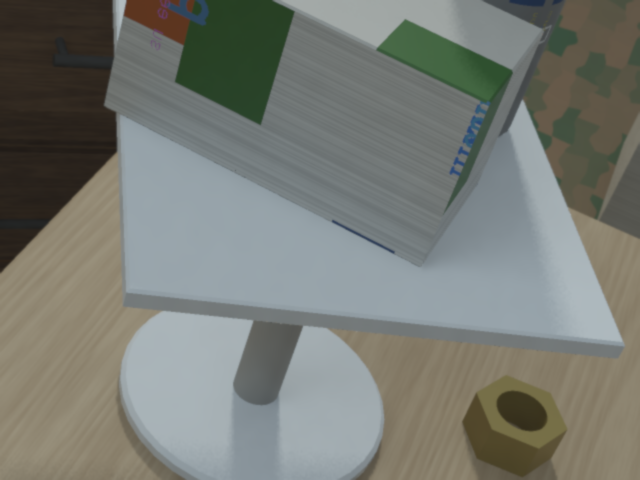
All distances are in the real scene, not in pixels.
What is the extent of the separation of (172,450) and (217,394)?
0.040m

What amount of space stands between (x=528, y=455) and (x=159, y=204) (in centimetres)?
23.8

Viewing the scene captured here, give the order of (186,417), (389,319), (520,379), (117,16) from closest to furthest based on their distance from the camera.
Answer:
(389,319) → (117,16) → (186,417) → (520,379)

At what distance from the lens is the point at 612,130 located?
2.523 m

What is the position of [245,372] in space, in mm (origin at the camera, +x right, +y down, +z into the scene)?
(-32, 57, 589)

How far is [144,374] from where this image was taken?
59.2 centimetres

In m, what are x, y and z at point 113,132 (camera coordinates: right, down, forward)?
(-0.224, -0.117, 1.487)

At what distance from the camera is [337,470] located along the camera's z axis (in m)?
0.580

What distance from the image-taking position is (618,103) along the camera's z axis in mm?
2607

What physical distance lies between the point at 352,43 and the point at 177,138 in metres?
0.082

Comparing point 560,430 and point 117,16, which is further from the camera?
point 560,430

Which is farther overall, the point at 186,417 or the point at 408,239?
the point at 186,417

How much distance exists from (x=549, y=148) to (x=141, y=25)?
2.009 m

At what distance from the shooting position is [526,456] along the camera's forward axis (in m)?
0.610

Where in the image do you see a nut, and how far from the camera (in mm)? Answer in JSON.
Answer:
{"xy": [521, 413], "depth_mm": 638}

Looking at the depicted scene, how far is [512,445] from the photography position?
23.95 inches

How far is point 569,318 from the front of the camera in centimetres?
46.8

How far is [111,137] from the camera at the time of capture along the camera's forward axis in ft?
4.892
